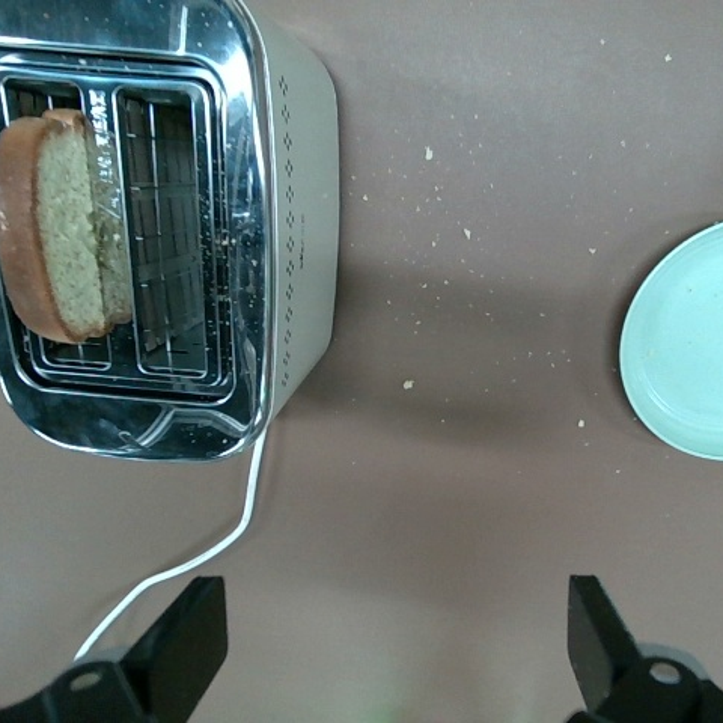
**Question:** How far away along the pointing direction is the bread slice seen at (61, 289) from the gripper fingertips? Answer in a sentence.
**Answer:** Depth-wise, along the approach, the bread slice seen at (61, 289) lies in front of the fingers by 101 millimetres.

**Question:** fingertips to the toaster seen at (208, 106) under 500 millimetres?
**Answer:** yes

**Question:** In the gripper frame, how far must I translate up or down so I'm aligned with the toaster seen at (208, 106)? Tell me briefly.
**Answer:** You'd move 171 millimetres up.

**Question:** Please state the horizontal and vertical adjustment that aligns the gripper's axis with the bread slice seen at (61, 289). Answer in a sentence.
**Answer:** The horizontal and vertical correction to target the bread slice seen at (61, 289) is 156 millimetres left and 88 millimetres up.

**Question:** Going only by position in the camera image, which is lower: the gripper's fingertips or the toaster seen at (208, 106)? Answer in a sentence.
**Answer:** In the camera image, the gripper's fingertips appear lower than the toaster seen at (208, 106).

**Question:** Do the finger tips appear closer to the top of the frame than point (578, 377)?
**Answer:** No.

